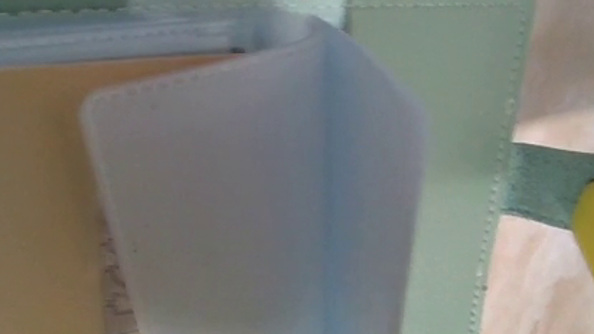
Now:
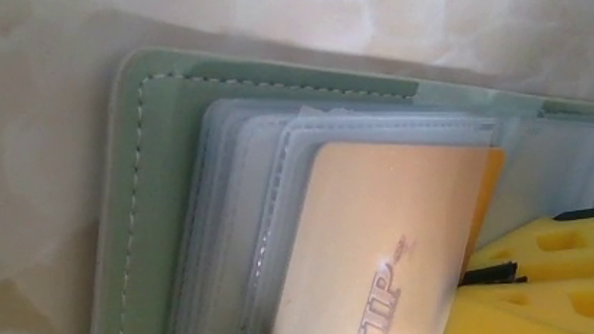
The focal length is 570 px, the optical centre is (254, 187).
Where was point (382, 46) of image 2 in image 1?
out of view
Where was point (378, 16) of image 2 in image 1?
out of view
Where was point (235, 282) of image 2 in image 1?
out of view
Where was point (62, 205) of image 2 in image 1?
out of view
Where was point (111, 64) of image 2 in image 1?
out of view
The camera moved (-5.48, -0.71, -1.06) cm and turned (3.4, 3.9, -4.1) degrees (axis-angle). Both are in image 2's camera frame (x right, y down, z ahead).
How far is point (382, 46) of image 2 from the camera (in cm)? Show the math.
Match in image 1: out of view, so can't triangulate
Depth ≈ 10.0 cm
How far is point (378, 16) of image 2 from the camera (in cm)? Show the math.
Match in image 1: out of view, so can't triangulate
Depth ≈ 9.8 cm
